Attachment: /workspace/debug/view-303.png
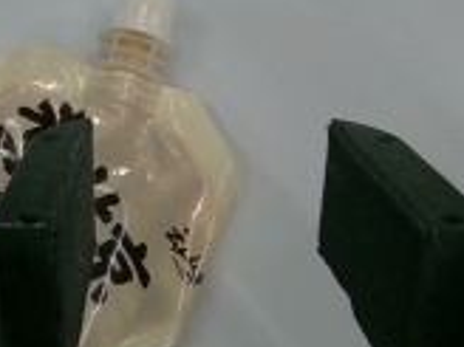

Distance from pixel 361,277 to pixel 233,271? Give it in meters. 0.080 m
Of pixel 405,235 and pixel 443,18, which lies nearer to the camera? pixel 405,235
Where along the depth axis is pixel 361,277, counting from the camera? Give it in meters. 0.091 m
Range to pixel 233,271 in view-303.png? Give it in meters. 0.168 m
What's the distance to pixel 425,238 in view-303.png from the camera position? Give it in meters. 0.075 m
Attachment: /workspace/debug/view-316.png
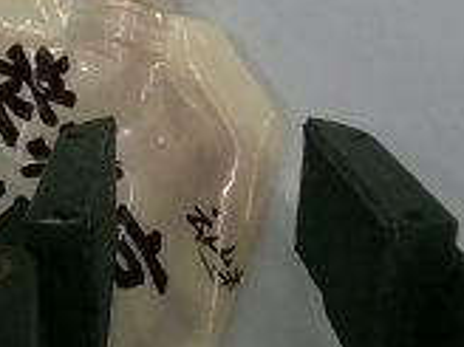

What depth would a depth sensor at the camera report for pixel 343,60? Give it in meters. 0.141 m
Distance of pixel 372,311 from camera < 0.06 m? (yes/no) no
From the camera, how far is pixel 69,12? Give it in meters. 0.125 m
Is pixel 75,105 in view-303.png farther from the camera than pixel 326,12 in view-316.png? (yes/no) yes
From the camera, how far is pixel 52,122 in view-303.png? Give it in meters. 0.166 m
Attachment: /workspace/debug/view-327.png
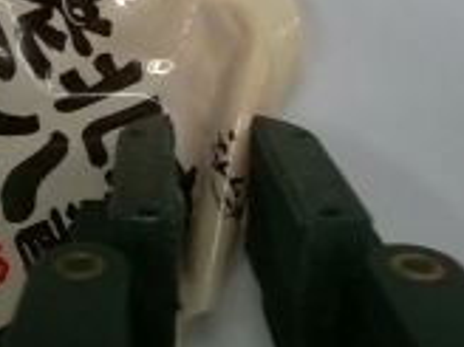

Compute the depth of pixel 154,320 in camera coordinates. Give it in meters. 0.075 m
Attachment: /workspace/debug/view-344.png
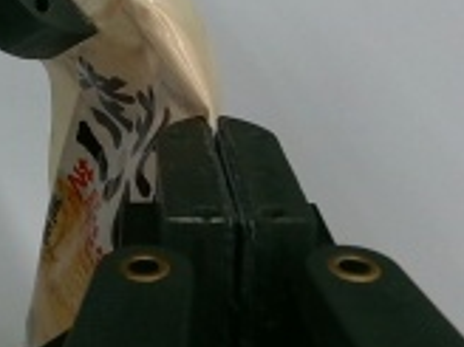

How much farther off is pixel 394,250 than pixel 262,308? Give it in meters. 0.219 m
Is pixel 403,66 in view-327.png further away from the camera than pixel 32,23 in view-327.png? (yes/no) yes
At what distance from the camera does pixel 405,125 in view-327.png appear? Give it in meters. 0.120 m
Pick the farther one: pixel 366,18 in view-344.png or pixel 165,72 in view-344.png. pixel 366,18 in view-344.png
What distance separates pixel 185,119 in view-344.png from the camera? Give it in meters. 0.098 m
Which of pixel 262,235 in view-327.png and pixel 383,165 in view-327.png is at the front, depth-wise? pixel 262,235 in view-327.png
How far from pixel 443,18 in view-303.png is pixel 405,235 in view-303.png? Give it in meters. 0.156 m
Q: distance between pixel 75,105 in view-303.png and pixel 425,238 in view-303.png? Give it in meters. 0.117 m
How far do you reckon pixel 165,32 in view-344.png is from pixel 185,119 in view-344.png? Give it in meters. 0.014 m
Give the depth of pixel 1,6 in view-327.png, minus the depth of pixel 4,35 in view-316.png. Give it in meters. -0.032 m
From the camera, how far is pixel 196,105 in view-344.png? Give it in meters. 0.097 m
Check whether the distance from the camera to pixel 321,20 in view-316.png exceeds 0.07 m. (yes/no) yes
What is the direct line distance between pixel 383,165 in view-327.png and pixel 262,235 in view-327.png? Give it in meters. 0.041 m
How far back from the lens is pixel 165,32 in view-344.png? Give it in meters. 0.094 m
